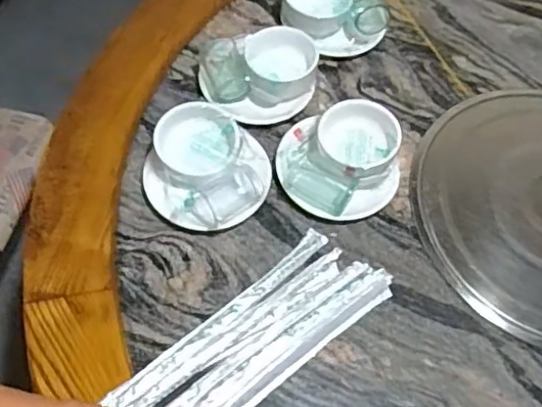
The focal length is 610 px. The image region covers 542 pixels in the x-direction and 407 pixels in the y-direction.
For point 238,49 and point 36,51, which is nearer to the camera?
point 238,49

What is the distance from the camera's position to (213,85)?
0.790 meters

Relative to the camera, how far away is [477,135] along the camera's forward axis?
0.807m

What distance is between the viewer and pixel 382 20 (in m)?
0.863

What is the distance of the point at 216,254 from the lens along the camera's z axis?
0.711 meters

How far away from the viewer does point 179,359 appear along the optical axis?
0.632 meters

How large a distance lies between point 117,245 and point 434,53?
52.4 cm

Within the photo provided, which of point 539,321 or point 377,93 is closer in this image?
point 539,321

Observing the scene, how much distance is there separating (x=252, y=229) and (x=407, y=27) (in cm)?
40.9

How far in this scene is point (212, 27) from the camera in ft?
2.891

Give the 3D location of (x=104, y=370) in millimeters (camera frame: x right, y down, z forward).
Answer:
(-173, 174, 639)

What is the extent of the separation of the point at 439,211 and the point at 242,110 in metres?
0.281

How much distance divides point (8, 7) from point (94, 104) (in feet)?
4.221

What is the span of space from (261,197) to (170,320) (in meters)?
0.175

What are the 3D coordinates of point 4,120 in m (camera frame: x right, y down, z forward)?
(-0.495, -0.155, 1.143)

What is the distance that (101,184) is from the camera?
74.6 centimetres

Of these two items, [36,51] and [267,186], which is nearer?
[267,186]

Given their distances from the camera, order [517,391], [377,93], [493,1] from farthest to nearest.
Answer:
[493,1], [377,93], [517,391]

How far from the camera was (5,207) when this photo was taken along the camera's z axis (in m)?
1.076

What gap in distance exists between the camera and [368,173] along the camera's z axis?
72.3cm

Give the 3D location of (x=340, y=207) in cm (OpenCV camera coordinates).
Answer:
(8.2, 0.4, 71.9)

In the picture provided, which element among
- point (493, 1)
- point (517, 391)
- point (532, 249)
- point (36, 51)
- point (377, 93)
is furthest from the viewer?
point (36, 51)

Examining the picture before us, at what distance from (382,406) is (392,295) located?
0.125 meters
